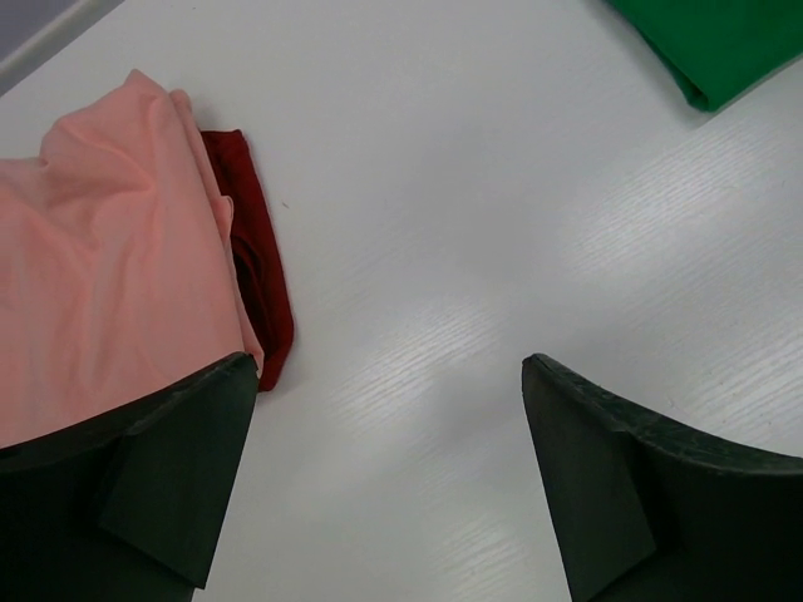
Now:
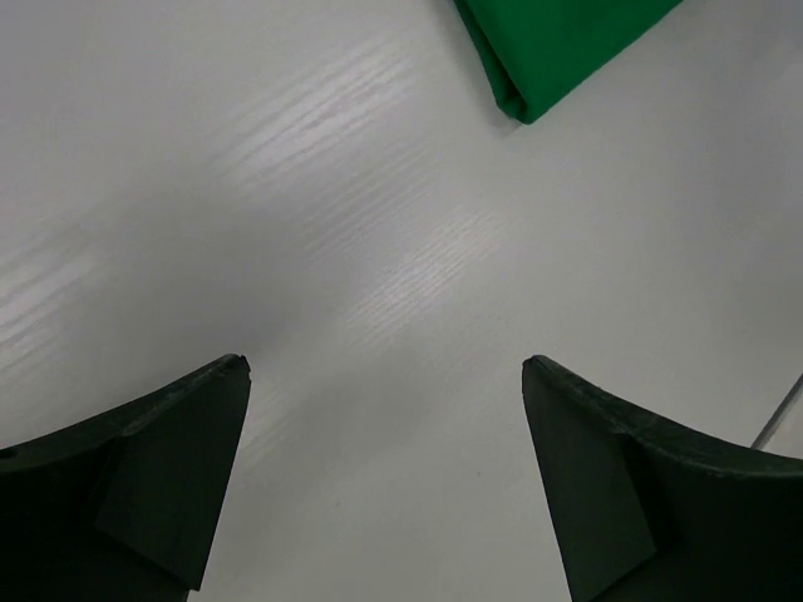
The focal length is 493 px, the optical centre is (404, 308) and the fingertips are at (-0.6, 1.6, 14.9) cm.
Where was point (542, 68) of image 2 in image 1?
[724, 67]
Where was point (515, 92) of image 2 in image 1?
[698, 91]
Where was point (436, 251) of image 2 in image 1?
[628, 215]
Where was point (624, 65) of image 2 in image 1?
out of view
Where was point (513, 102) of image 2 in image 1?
[700, 99]
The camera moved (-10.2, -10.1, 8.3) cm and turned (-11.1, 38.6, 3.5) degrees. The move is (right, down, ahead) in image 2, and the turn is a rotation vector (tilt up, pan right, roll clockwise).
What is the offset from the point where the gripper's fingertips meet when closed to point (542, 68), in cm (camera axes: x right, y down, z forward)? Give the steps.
Same point in image 1: (724, 67)
Lens distortion: small
Corrected for the turn = (724, 67) rotated by (11.1, -38.6, -3.5) degrees = (351, -23)
Shift in x = 351 - 542 = -191 px
Pixels from centre = 351 - 404 = -53 px
Depth = (focal length * move right - pixels from centre * move ahead) / shift = (493 * (-10.2) - (-53) * 8.3) / (-191) = (-5028.6 - (-439.9)) / (-191) = -4588.7 / (-191) = 24.0 cm
Right of the camera = (x - centre x) * depth / focal length = (542 - 404) * 24.0 / 493 = 6.7 cm
Down from the camera = (y - centre y) * depth / focal length = (68 - 308) * 24.0 / 493 = -11.7 cm
From the fingertips = (right, down, depth) - fingertips = (6.7, -11.7, 24.0) - (-0.6, 1.6, 14.9) = (7.3, -13.3, 9.1) cm
Between the fingers? no
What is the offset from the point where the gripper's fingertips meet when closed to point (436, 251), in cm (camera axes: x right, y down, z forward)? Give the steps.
Same point in image 1: (628, 215)
Lens distortion: small
Corrected for the turn = (628, 215) rotated by (11.1, -38.6, -3.5) degrees = (272, 113)
Shift in x = 272 - 436 = -164 px
Pixels from centre = 272 - 404 = -132 px
Depth = (focal length * move right - pixels from centre * move ahead) / shift = (493 * (-10.2) - (-132) * 8.3) / (-164) = (-5028.6 - (-1095.6)) / (-164) = -3933 / (-164) = 24.0 cm
Right of the camera = (x - centre x) * depth / focal length = (436 - 404) * 24.0 / 493 = 1.6 cm
Down from the camera = (y - centre y) * depth / focal length = (251 - 308) * 24.0 / 493 = -2.8 cm
From the fingertips = (right, down, depth) - fingertips = (1.6, -2.8, 24.0) - (-0.6, 1.6, 14.9) = (2.2, -4.4, 9.1) cm
Between the fingers? no
